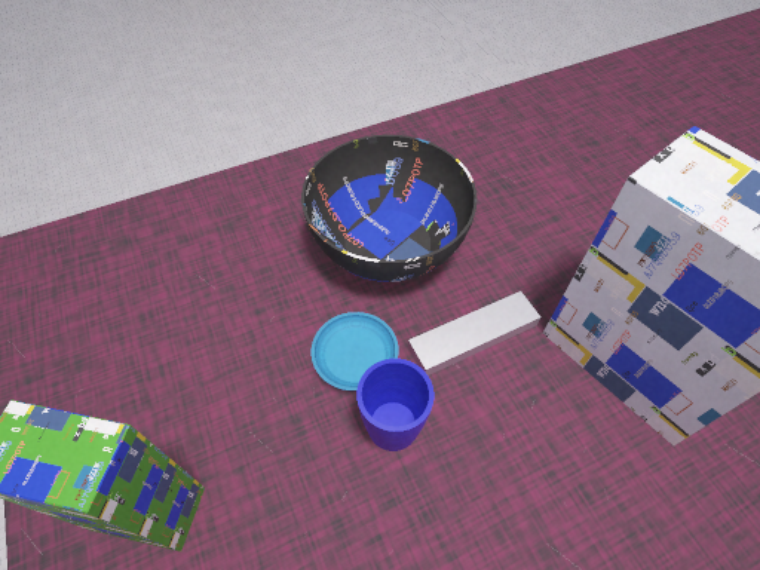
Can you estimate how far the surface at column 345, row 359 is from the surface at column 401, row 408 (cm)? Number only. 7
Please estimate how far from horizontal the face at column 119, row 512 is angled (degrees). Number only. 90
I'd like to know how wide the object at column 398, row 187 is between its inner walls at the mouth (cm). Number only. 17
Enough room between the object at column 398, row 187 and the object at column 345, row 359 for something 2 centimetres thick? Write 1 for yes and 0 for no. 1
